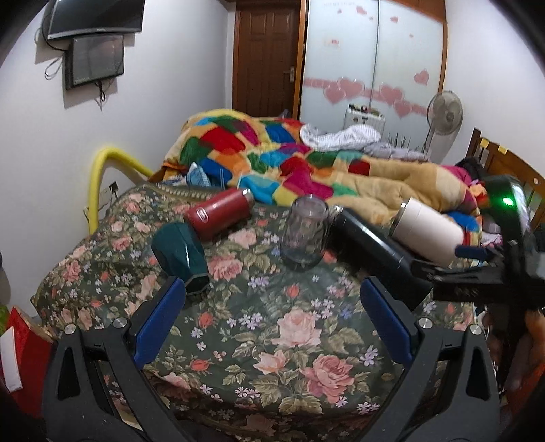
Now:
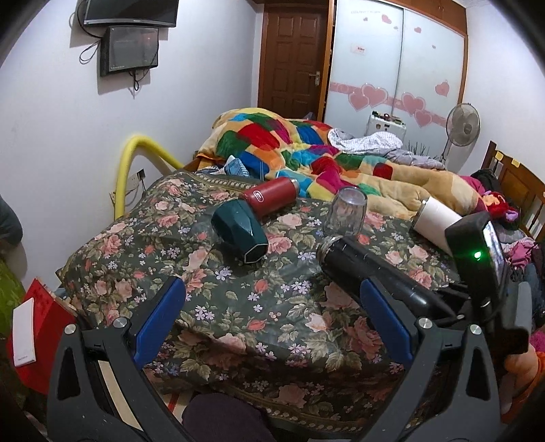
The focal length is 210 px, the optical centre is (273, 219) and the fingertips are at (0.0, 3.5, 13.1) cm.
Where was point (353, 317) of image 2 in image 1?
[312, 356]
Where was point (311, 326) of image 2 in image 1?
[260, 368]
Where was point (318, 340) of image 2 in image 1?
[269, 383]
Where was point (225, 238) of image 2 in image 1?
[164, 267]
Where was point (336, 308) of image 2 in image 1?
[291, 346]
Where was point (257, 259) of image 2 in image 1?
[201, 288]
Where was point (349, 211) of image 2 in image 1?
[308, 225]
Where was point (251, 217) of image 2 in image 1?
[190, 242]
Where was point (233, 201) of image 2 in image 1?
[172, 225]
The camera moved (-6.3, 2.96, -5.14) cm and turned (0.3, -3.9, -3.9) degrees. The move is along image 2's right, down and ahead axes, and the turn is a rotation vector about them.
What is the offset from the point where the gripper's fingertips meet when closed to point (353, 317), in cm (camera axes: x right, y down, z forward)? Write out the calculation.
Match in image 1: (312, 356)
Lens distortion: too large to triangulate
Depth by eye ≈ 25.5 cm
Right of the camera ≈ 11.3 cm
Down from the camera ≈ 13.8 cm
From the fingertips = (right, down, depth) - fingertips = (11.3, 13.8, 25.5) - (0.0, 3.5, 13.1) = (11.3, 10.3, 12.4) cm
Between the fingers? no
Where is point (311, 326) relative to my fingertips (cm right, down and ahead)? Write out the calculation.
Match in image 1: (260, 368)
Lens distortion: too large to triangulate
Depth by eye ≈ 24.8 cm
Right of the camera ≈ 5.1 cm
Down from the camera ≈ 14.2 cm
From the fingertips = (right, down, depth) - fingertips = (5.1, 14.2, 24.8) - (0.0, 3.5, 13.1) = (5.1, 10.7, 11.7) cm
Between the fingers? no
